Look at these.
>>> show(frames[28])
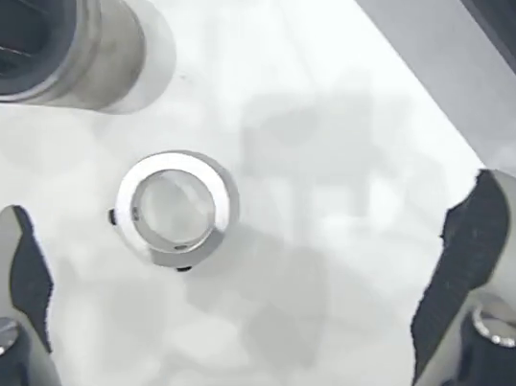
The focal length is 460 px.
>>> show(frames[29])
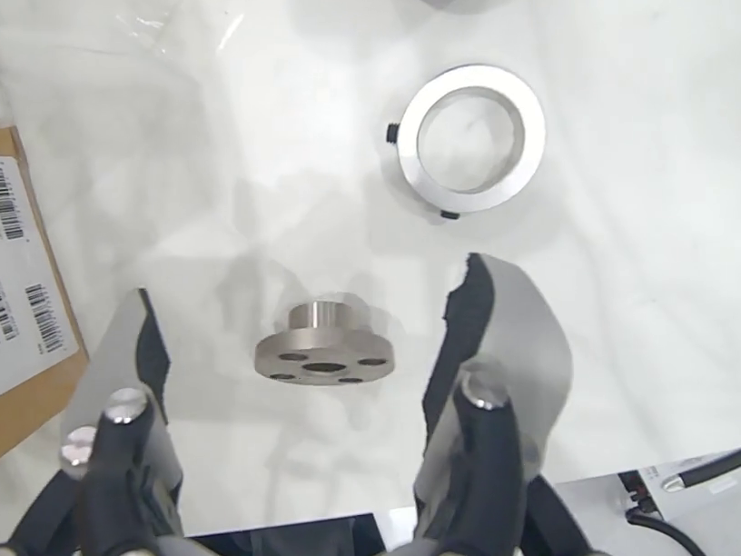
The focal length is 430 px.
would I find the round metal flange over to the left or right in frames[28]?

left

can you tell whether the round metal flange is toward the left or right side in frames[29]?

right

